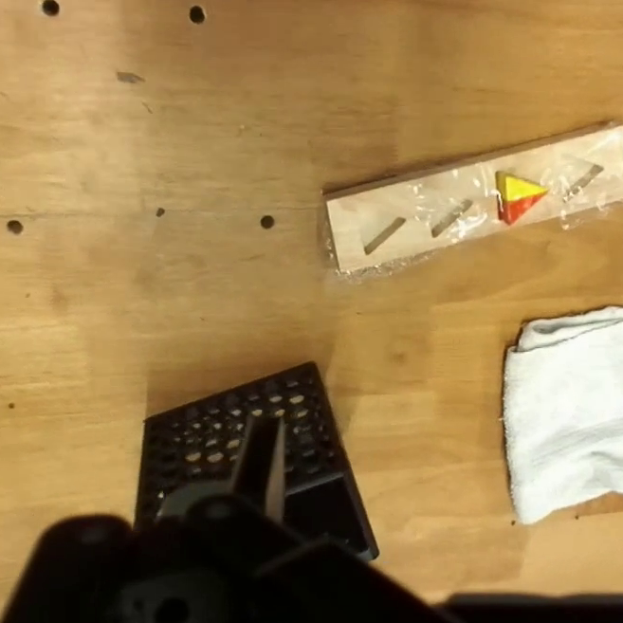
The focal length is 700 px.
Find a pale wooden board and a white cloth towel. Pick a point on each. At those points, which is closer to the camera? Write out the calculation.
Pale wooden board: at (390, 214), depth ≈ 46.8 cm
White cloth towel: at (613, 368), depth ≈ 58.1 cm
Comparison: 46.8 < 58.1
Closer to the camera: pale wooden board
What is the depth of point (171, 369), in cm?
50.8
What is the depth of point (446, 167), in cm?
46.2
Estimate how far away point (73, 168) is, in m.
0.430
